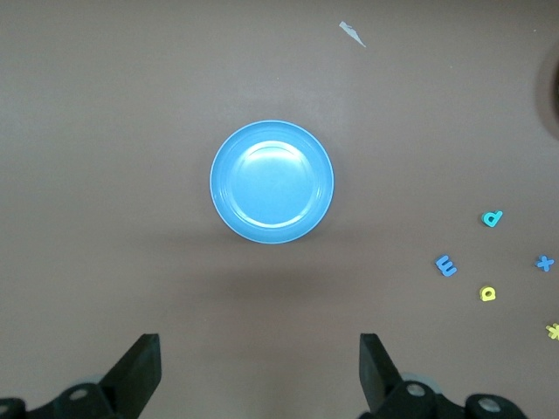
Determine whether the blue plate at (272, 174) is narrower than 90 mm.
No.
